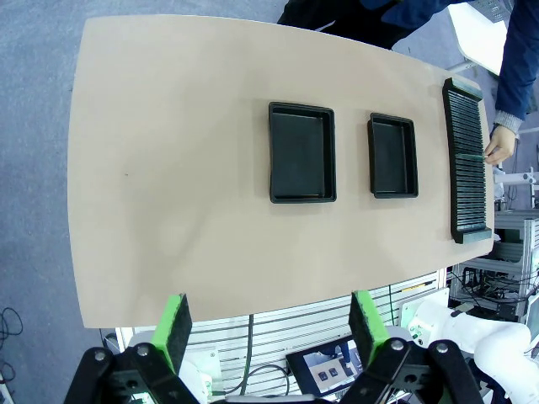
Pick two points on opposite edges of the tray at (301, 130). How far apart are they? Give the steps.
Physical span ≈ 12.7 cm
Edge pixels: (271, 153), (334, 152)
Span in pixels = √((334 - 271)² + (153 - 152)²) = 63 px
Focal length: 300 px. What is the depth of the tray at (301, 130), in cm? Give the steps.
Depth = focal length × physical span / span in pixels = 300 × 12.7 / 63 = 60.5 cm
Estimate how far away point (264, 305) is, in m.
0.574
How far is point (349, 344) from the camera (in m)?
0.770
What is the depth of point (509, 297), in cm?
188.8
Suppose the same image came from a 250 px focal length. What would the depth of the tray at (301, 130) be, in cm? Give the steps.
Depth = focal length × physical span / span in pixels = 250 × 12.7 / 63 = 50.4 cm
